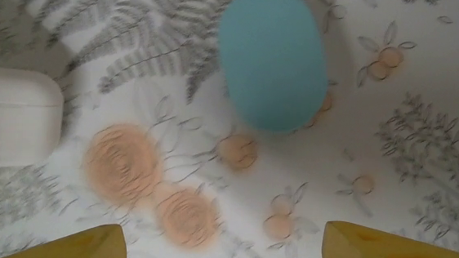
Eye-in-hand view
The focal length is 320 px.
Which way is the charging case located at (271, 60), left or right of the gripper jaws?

right

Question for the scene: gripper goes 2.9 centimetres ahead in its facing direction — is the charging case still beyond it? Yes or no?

yes

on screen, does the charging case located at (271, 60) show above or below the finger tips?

above

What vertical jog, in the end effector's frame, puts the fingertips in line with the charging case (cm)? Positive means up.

3.9

